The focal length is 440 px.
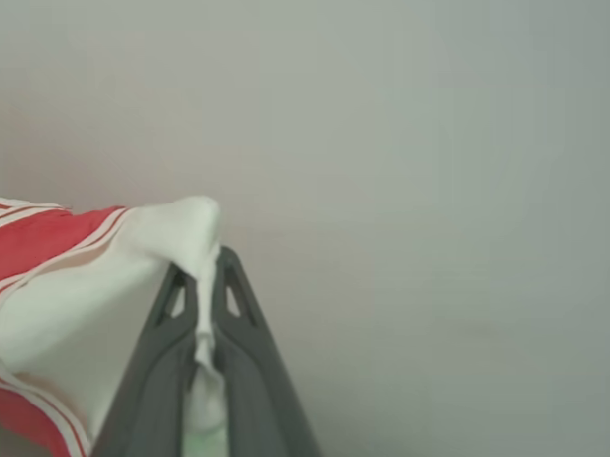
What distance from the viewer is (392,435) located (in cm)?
44.7

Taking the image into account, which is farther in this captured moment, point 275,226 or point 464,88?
point 275,226

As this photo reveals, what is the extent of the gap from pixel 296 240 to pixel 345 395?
0.557ft

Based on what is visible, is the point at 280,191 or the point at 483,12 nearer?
the point at 483,12

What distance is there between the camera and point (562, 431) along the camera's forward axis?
1.336 feet

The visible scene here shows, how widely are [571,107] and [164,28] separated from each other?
27.6 centimetres

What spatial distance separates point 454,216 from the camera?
34.6 cm

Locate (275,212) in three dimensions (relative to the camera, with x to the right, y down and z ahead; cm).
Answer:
(-2.5, -1.4, 36.9)

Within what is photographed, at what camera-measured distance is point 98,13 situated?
321mm

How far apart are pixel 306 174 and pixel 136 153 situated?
150 millimetres

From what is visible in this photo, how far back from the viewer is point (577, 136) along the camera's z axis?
31.2 centimetres

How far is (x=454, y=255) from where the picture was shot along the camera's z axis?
359 mm

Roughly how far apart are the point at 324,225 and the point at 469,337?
146mm

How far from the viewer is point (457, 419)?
42.4 centimetres

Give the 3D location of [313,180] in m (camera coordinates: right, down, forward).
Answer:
(0.006, -0.038, 0.352)

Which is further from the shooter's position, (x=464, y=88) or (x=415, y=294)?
(x=415, y=294)

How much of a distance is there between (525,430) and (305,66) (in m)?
0.353

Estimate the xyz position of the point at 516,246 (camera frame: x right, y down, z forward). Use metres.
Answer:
(0.145, 0.013, 0.348)

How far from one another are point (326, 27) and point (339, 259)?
0.177 meters

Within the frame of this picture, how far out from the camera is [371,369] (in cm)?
41.8

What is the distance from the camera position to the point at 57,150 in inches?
14.91
